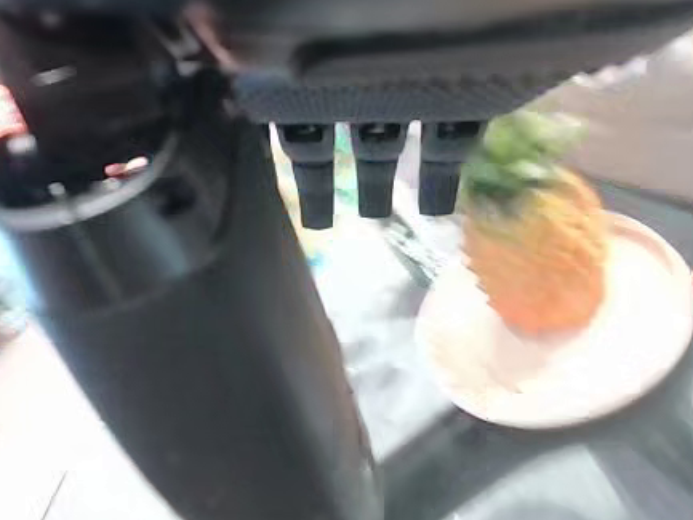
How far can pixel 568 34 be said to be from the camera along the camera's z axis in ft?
0.150

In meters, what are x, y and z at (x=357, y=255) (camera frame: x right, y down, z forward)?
(0.012, -0.007, 0.613)

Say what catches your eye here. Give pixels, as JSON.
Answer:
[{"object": "pineapple", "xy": [535, 240]}]

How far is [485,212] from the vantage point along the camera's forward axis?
0.342 metres

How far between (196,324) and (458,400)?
0.321 m

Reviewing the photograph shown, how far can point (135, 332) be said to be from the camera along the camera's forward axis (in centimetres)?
6.0

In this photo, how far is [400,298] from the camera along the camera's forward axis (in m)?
0.506

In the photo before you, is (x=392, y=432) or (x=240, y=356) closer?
(x=240, y=356)

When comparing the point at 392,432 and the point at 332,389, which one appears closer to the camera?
the point at 332,389

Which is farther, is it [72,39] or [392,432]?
[392,432]

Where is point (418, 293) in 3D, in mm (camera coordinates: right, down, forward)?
(72, 34, 495)

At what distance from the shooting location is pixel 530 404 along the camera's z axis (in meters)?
0.326

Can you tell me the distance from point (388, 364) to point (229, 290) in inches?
15.95

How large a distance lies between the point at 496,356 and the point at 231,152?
13.77 inches

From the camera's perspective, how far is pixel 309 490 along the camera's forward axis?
0.085 metres

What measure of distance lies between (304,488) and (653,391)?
11.63 inches

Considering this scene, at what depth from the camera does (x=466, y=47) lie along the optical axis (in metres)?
0.048

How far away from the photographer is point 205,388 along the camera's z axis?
68mm
